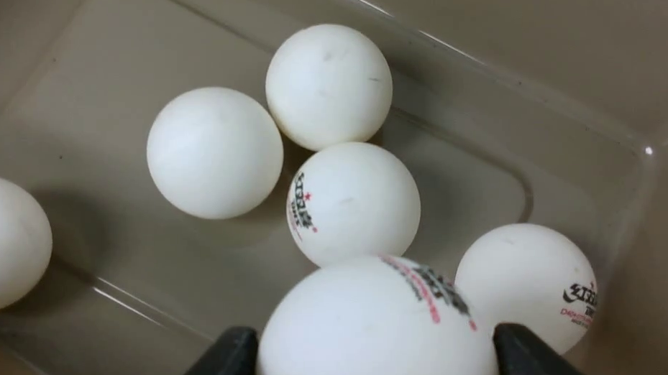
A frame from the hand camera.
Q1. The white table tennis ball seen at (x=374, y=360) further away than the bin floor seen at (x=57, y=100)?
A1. nope

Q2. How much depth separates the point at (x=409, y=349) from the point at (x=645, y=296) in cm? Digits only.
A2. 10.2

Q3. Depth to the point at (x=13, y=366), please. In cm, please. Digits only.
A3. 19.5

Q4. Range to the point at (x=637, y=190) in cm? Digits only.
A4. 22.2

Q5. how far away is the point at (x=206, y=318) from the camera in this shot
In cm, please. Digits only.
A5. 20.4

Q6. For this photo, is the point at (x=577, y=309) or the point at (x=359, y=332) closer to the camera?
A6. point at (x=359, y=332)

